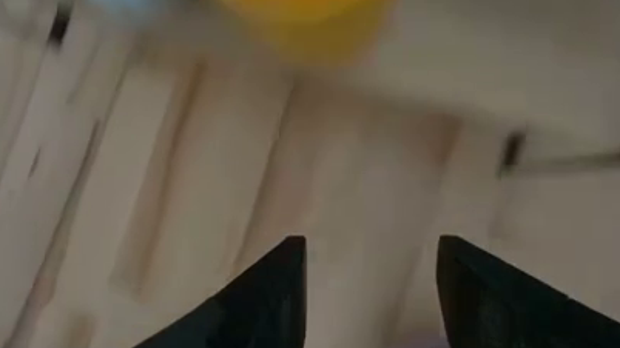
> how about the surface at (406, 62), is it farther than 35 cm from the camera
(Y/N)
N
> Tell me which of the surface at (486, 273) and the surface at (56, 331) is more distant from the lens.
The surface at (56, 331)
> depth of the surface at (13, 220)
41.7 cm
> Tell me the distance between the surface at (13, 220) and the surface at (292, 191).
23.0 cm
